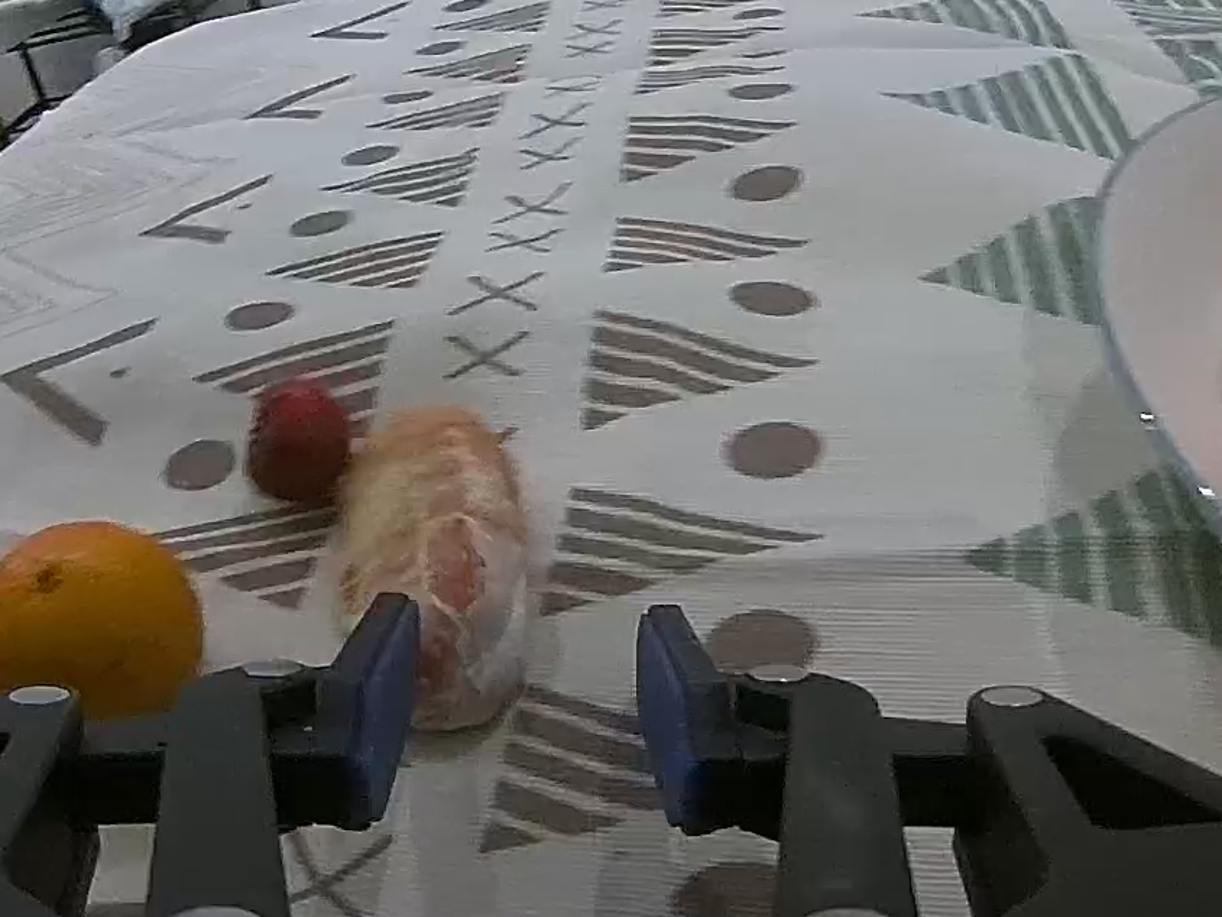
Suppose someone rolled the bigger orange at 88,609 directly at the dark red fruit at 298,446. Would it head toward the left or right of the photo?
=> right
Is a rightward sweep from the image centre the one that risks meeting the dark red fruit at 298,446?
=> no
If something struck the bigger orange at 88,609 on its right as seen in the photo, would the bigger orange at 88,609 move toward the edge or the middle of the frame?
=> the edge
